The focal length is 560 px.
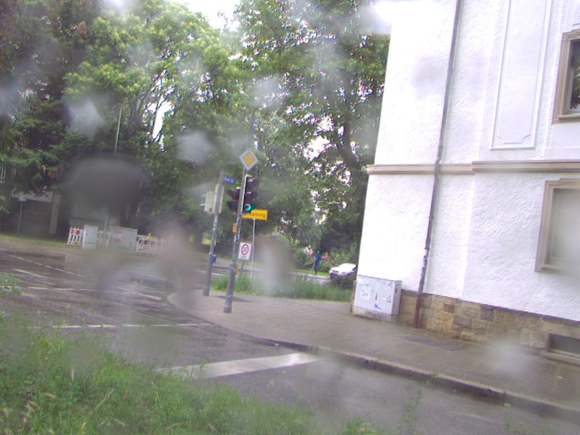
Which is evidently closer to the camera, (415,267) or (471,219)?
(471,219)

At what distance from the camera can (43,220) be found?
152 ft

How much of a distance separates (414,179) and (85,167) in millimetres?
25020

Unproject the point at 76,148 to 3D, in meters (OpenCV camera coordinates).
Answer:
(-12.34, -3.81, 31.13)

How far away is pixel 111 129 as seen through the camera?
32.5 m

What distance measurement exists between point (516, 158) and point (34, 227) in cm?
4310

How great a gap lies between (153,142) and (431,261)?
88.4 feet

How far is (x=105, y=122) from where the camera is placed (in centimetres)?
3239

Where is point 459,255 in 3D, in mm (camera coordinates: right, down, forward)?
(3920, 863, 13387)

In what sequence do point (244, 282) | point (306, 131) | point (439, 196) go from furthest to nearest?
point (306, 131), point (244, 282), point (439, 196)

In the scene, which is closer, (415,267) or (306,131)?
(415,267)

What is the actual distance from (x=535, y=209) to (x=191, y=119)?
2577 centimetres

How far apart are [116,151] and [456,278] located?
23962mm

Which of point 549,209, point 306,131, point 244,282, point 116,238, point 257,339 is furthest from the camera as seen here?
point 116,238

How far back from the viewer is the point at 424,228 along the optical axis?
14.1 m

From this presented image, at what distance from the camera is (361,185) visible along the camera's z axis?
25.6 meters

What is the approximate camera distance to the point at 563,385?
29.7 feet

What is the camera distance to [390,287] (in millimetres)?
14021

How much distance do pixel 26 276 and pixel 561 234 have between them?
41.6 ft

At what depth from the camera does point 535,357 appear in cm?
1171

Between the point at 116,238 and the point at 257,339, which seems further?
the point at 116,238

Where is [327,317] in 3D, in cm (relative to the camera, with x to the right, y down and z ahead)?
(91, 239, 1379)

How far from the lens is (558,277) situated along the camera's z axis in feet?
38.5
